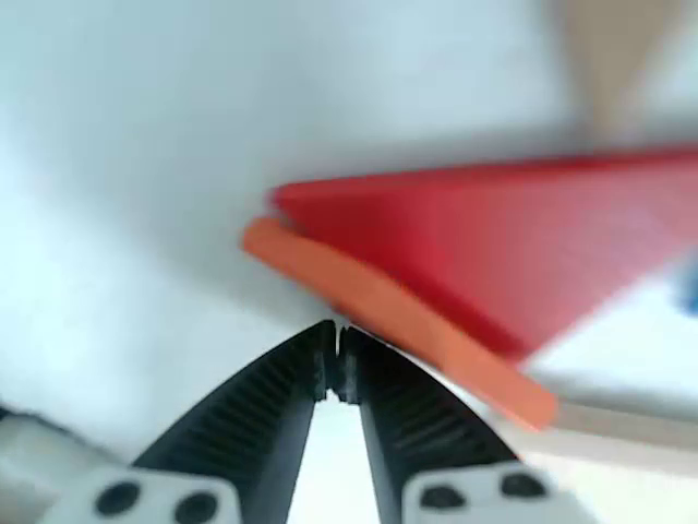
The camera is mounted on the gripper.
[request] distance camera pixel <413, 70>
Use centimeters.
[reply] 8.5 centimeters.
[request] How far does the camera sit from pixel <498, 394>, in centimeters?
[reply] 10.8 centimeters, roughly.
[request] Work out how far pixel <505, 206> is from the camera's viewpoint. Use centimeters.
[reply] Its depth is about 9.6 centimeters.
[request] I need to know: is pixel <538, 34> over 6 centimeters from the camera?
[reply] Yes
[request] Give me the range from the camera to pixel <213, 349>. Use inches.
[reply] About 5.0 inches.
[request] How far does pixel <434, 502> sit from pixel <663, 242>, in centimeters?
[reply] Best guess: 6.7 centimeters.
